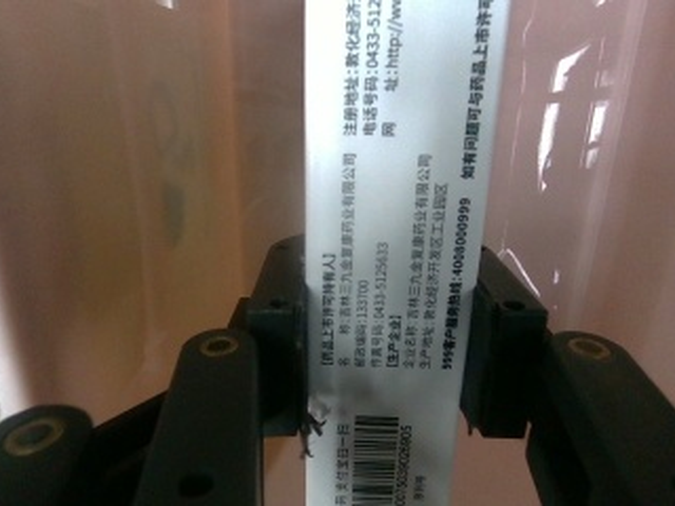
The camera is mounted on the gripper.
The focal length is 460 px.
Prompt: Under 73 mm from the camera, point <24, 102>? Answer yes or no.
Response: no

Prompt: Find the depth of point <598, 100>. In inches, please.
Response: 6.6 in

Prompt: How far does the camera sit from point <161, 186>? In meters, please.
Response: 0.182 m

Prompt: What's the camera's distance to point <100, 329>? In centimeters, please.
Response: 20.7 cm

